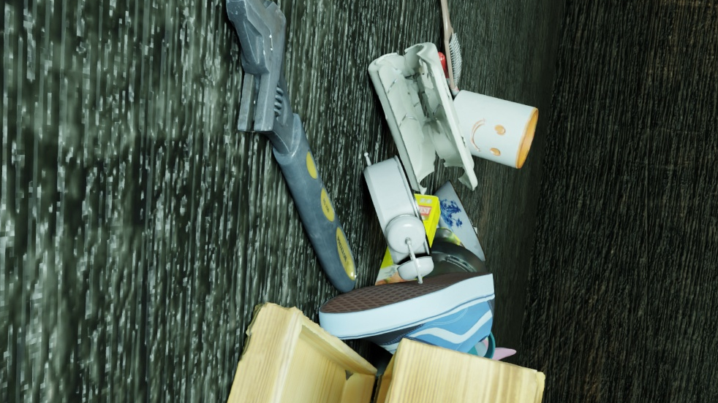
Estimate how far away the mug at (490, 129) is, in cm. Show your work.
Edges: (453, 102), (536, 123)
True size ≈ 11.5 cm
Size in pixels = √((536 − 453)² + (123 − 102)²) = 86 px
Focal length ≈ 670 px
Depth = focal length × true size ÷ size in pixels = 670 × 11.5 ÷ 86 = 89.6 cm
